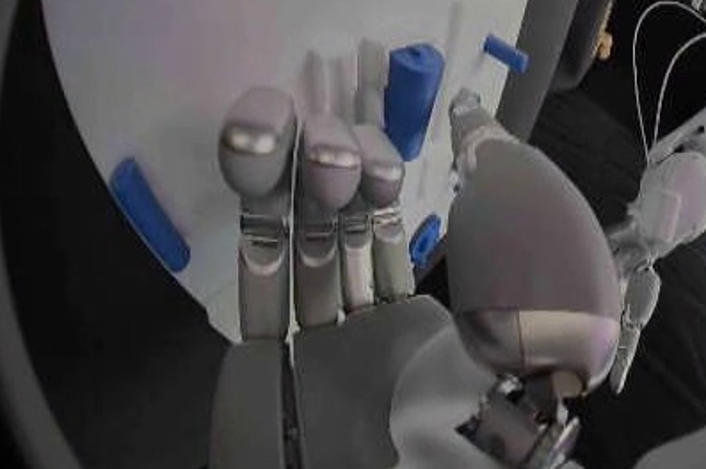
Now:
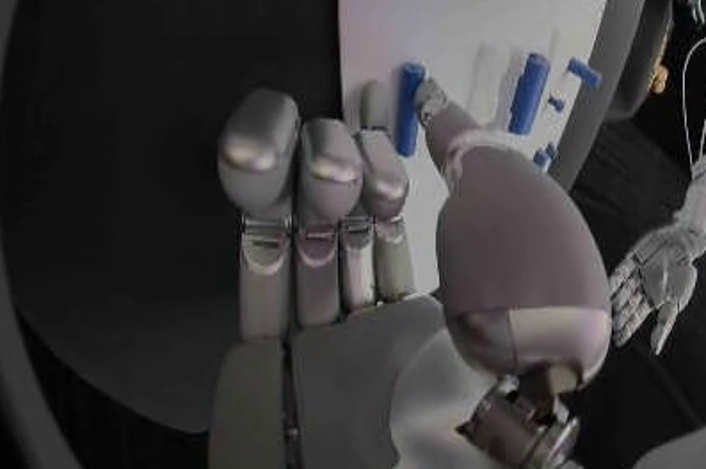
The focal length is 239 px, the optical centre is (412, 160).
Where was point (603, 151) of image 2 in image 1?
[549, 119]
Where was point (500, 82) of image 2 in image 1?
[362, 93]
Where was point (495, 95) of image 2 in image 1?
[357, 111]
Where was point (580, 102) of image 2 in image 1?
[512, 83]
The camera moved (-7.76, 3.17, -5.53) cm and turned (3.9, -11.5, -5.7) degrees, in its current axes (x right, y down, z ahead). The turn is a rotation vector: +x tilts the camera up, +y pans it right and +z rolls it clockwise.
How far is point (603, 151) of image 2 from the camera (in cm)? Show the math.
Match in image 1: (549, 119)
Lens distortion: too large to triangulate
Estimated depth ≈ 165.7 cm
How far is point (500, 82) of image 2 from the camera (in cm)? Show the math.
Match in image 1: (362, 93)
Lens distortion: too large to triangulate
Estimated depth ≈ 20.2 cm
